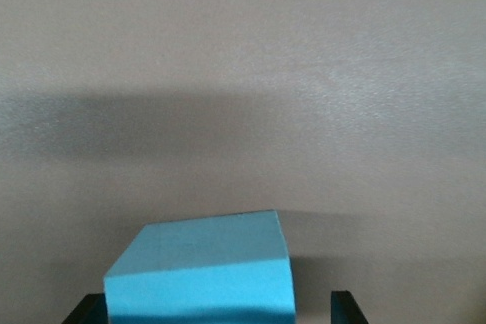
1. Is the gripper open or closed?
It is open
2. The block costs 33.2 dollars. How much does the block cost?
33.2 dollars
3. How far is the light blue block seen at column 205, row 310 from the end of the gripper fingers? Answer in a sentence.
From the fingertips, the distance to the light blue block seen at column 205, row 310 comes to 0.04 meters.
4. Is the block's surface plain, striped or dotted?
Plain
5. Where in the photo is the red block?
The block is blue, not red
